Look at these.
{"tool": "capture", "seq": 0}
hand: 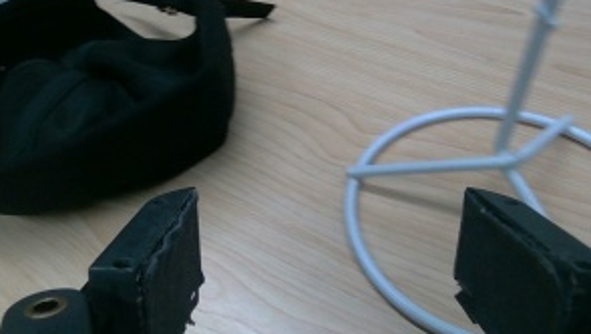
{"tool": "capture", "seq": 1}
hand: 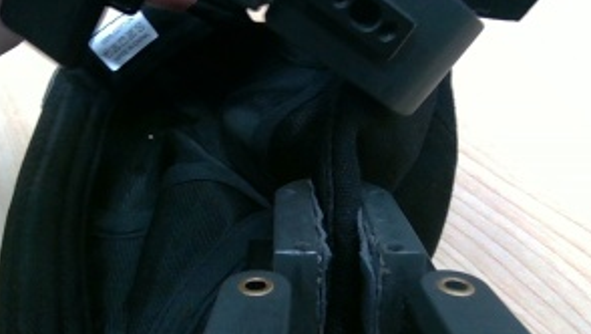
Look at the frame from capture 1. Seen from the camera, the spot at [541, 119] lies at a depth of 10.4 inches.
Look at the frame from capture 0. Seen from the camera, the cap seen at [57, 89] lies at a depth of 9.6 inches.
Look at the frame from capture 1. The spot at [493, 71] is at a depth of 11.8 inches.
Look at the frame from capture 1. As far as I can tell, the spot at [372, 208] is 3.7 inches from the camera.
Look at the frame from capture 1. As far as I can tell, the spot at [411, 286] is 3.0 inches from the camera.
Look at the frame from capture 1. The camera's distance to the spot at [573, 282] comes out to 7.2 inches.
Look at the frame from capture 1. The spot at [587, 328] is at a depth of 6.6 inches.
